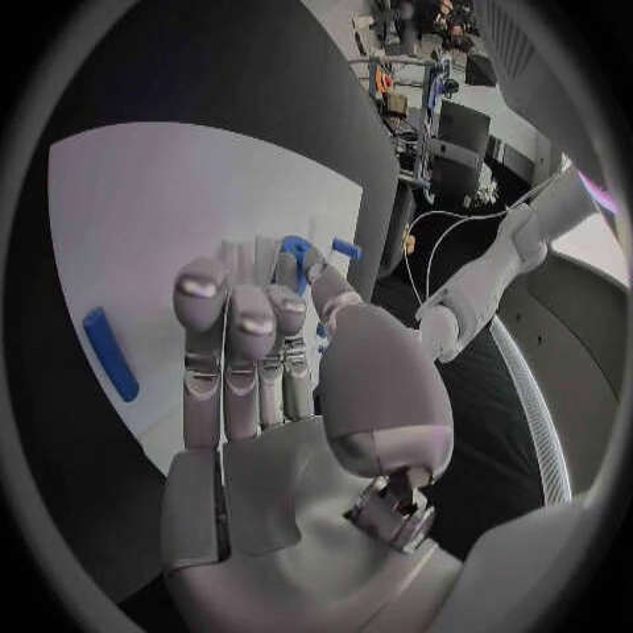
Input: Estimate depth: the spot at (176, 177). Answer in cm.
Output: 8 cm from the camera.
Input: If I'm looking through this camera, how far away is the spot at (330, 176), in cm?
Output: Depth: 21 cm.
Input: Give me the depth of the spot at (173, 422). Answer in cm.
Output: Its depth is about 12 cm.
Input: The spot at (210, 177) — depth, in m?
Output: 0.10 m, roughly.
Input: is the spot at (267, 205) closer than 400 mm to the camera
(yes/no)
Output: Yes
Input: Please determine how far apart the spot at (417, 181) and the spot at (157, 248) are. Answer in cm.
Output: Straight line: 126 cm.
